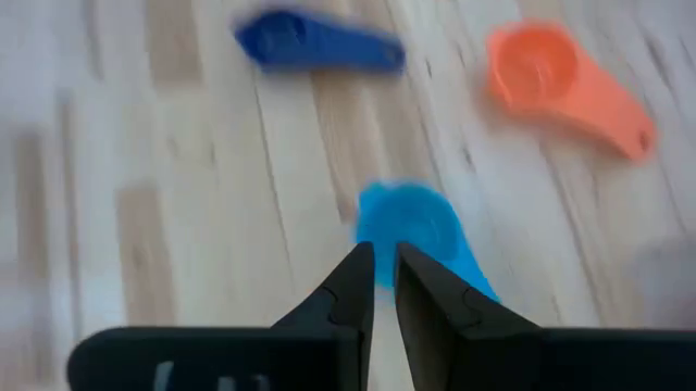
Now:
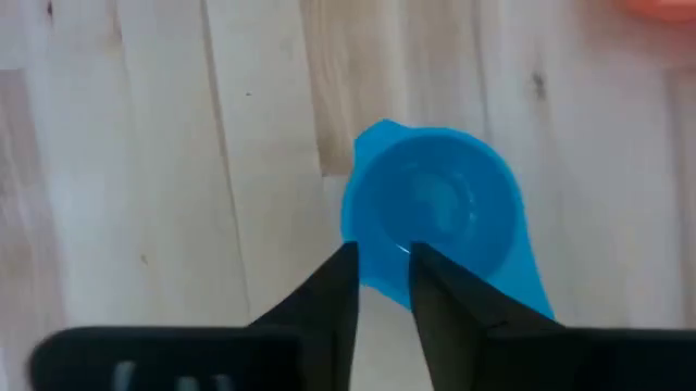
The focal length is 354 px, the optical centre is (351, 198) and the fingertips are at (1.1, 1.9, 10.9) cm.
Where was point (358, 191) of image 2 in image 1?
[365, 228]
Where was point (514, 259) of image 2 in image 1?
[460, 260]
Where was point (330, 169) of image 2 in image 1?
[346, 219]
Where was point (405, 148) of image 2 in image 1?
[388, 199]
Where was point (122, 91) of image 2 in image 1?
[215, 185]
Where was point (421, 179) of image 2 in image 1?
[403, 218]
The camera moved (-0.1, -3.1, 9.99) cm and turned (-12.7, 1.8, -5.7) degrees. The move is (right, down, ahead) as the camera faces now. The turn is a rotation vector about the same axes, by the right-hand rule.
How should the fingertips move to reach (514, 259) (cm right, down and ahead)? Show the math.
Match in image 1: (460, 260)
Lens distortion: small
Corrected for the turn = (460, 260) rotated by (12.7, -1.8, 5.7) degrees = (444, 190)
Parallax in x = 444 - 514 = -70 px
Pixels from centre = 444 - 351 = 93 px
Depth = (focal length · move right - pixels from centre · move ahead) / parallax = (354 · (-0.1) - 93 · 9.99) / (-70) = (-35.4 - 929.07) / (-70) = -964.47 / (-70) = 13.8 cm
Right of the camera = (x - centre x) · depth / focal length = (514 - 351) · 13.8 / 354 = 6.4 cm
Down from the camera = (y - centre y) · depth / focal length = (259 - 198) · 13.8 / 354 = 2.4 cm
From the fingertips = (right, down, depth) - fingertips = (6.4, 2.4, 13.8) - (1.1, 1.9, 10.9) = (5.3, 0.5, 2.9) cm
Between the fingers? no
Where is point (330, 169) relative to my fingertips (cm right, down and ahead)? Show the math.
Match in image 1: (346, 219)
Lens distortion: small
Corrected for the turn = (346, 219) rotated by (12.7, -1.8, 5.7) degrees = (337, 139)
Parallax in y = 139 - 169 = -30 px
Pixels from centre = 139 - 198 = -59 px
Depth = (focal length · move down - pixels from centre · move ahead) / parallax = (354 · (-3.1) - (-59) · 9.99) / (-30) = (-1097.4 - (-589.41)) / (-30) = -507.99 / (-30) = 16.9 cm
Right of the camera = (x - centre x) · depth / focal length = (330 - 351) · 16.9 / 354 = -1.0 cm
Down from the camera = (y - centre y) · depth / focal length = (169 - 198) · 16.9 / 354 = -1.4 cm
From the fingertips = (right, down, depth) - fingertips = (-1.0, -1.4, 16.9) - (1.1, 1.9, 10.9) = (-2.1, -3.3, 6.0) cm
Between the fingers? no
